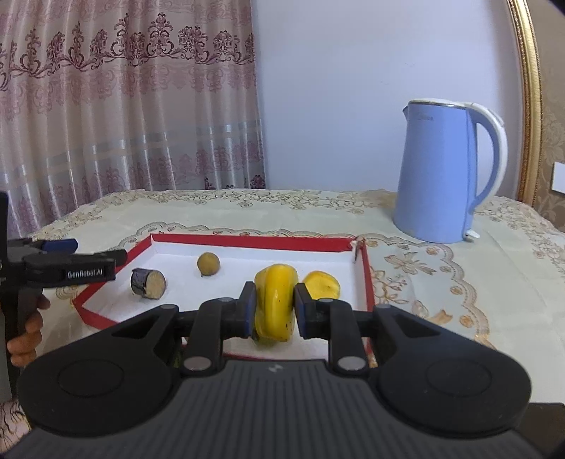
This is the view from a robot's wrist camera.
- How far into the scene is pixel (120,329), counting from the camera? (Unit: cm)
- around 6.9 centimeters
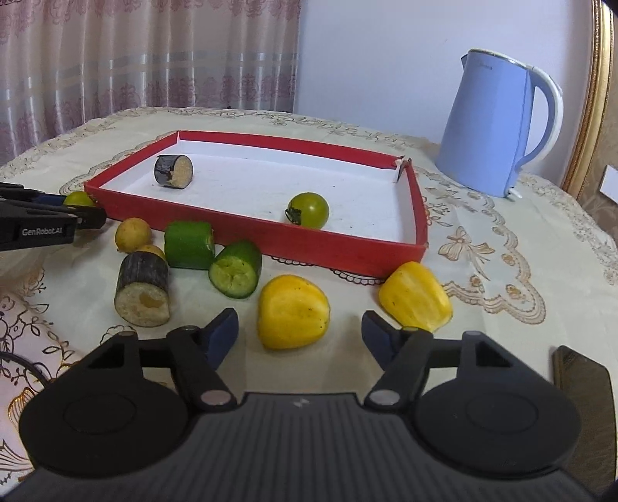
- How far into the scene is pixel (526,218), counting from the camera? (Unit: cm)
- around 32.8 centimeters
